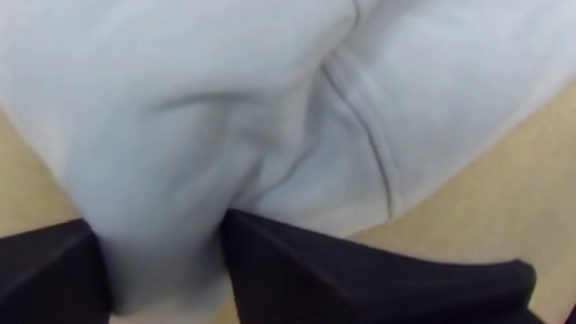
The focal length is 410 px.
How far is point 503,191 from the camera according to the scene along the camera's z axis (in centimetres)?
15.7

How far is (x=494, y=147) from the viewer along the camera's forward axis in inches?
5.80

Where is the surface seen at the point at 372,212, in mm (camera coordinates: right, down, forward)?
(27, 16, 128)

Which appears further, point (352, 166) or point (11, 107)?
point (352, 166)

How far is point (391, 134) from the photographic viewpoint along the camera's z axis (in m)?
0.121

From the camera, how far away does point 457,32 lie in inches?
4.80

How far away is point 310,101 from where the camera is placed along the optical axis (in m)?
0.111

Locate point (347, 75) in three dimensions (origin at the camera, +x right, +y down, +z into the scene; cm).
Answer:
(1.7, -2.4, 11.4)

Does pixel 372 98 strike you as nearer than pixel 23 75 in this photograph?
No

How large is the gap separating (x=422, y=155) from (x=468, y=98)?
2.5cm

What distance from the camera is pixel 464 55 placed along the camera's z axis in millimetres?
123

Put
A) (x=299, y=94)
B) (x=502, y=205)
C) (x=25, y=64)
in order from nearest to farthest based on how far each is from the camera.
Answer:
(x=25, y=64), (x=299, y=94), (x=502, y=205)

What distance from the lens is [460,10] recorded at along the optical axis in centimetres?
12.2

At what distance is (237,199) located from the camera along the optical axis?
11.0cm

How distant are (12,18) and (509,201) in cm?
19.3

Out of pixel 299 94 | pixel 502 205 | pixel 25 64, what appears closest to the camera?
pixel 25 64

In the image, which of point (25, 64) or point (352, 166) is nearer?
point (25, 64)

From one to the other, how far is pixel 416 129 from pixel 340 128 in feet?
0.086

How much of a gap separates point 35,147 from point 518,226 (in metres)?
0.195

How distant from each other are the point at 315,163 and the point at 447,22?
63 millimetres

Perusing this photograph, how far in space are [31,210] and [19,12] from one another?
0.056 meters

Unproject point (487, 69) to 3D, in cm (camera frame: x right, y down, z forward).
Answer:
(7.0, -2.8, 12.6)

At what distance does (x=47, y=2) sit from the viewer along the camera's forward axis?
0.081 meters
